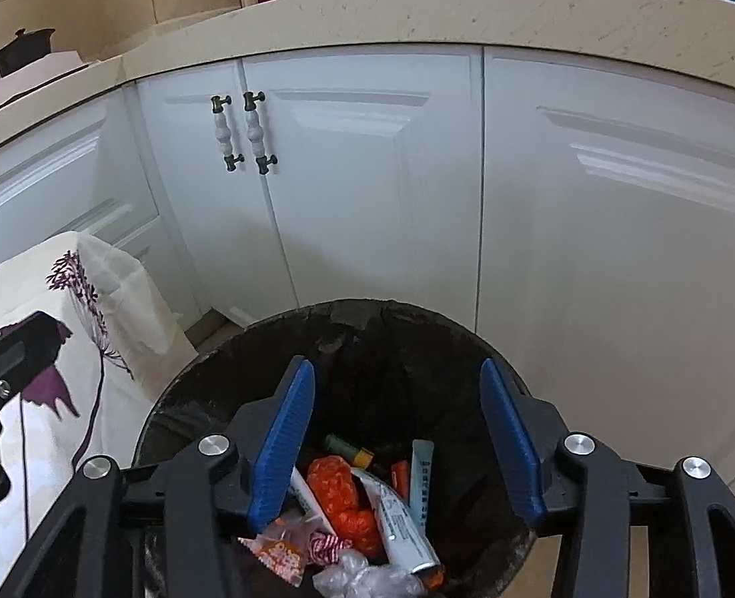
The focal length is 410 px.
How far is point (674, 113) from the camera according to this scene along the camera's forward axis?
0.22m

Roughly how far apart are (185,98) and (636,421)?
825mm

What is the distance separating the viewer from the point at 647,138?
0.25 metres

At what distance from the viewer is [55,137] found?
1.913 ft

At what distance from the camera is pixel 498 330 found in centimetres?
47.8

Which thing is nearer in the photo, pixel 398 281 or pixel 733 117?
pixel 733 117

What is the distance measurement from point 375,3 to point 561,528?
0.38 meters

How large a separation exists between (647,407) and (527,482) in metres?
0.45

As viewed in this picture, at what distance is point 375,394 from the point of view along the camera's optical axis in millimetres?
369

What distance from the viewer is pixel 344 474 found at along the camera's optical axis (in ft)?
1.09

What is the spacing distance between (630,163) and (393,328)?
0.24 metres

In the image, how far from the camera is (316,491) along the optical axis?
12.52 inches

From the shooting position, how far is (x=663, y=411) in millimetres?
380

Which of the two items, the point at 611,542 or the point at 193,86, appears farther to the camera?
the point at 193,86

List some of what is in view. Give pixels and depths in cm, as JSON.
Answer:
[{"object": "plastic bag", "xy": [364, 588], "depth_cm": 22.6}, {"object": "trash", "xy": [357, 521], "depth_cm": 30.8}, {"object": "bin", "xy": [184, 401], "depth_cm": 29.2}]

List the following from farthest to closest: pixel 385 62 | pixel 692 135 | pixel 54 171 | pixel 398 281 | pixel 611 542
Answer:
pixel 54 171, pixel 398 281, pixel 385 62, pixel 692 135, pixel 611 542

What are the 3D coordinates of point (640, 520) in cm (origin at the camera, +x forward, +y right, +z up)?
(6.4, 5.6, -4.9)

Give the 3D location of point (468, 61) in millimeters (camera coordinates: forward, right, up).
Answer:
(305, 85, 203)
